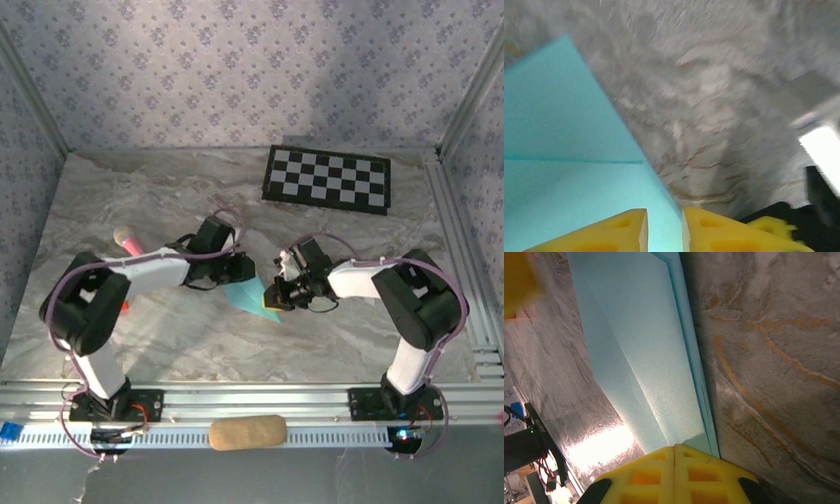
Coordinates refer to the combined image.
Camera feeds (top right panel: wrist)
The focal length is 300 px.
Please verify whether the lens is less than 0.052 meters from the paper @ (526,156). no
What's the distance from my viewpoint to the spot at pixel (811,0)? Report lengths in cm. 21.3 centimeters
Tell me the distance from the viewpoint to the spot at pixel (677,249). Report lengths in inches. 6.2 inches
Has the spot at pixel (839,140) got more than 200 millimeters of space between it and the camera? no
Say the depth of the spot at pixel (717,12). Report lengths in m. 0.158 meters
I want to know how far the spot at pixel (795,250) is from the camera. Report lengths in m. 0.066 meters
